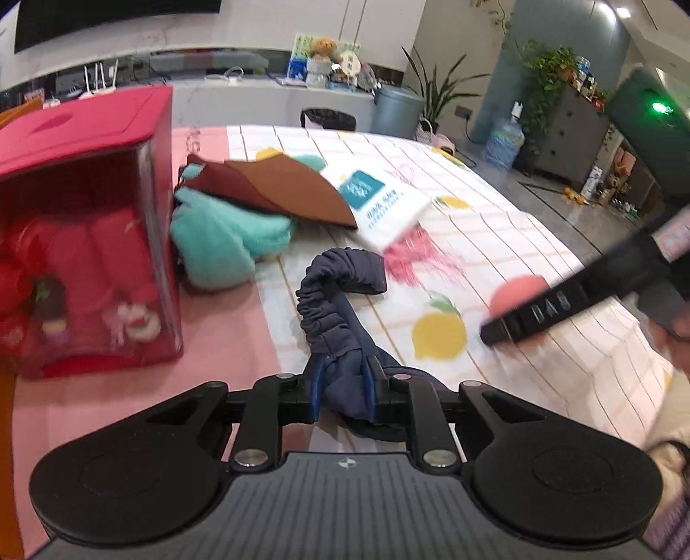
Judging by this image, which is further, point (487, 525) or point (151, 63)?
point (151, 63)

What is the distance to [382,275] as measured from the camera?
20.5 centimetres

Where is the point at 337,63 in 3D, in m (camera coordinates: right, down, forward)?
(-0.046, -1.224, 1.451)

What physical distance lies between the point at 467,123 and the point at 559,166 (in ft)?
3.60

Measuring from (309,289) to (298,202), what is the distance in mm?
78

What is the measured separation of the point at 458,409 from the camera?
8.5cm

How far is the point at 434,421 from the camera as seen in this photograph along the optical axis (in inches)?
2.80

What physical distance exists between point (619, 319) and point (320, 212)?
0.35 m

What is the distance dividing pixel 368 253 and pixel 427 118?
76.28 inches

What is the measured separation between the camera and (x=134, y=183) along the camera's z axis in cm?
8.8

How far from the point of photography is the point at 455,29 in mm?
1515

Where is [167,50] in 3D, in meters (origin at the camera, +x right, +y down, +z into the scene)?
(-0.903, -1.207, 1.114)

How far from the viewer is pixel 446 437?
0.209 ft

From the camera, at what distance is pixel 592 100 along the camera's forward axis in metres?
1.95

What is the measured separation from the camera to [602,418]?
171 mm

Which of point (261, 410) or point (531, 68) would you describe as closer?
point (261, 410)

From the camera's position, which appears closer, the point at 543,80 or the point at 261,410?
the point at 261,410
